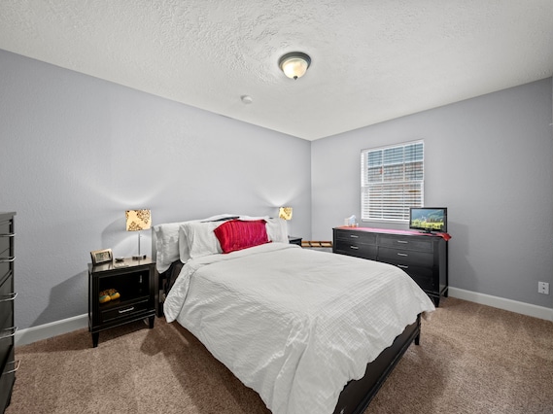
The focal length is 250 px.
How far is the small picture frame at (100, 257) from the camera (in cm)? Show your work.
Edges: (91, 258), (112, 255)
True span ≈ 21.8 cm
Apparent span = sqrt((112 - 91)^2 + (258 - 255)^2) = 21 px
Distance = focal length * true span / apparent span = 250 * 21.8 / 21 = 259.5 cm
